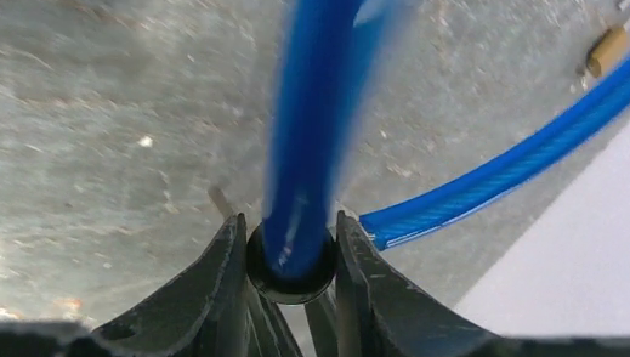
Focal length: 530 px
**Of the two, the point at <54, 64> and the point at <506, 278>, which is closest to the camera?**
point at <54, 64>

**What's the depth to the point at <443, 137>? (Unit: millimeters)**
354

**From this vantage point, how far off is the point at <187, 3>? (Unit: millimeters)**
174

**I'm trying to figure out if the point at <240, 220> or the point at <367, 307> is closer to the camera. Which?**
point at <367, 307>

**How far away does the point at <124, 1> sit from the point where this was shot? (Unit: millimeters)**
160

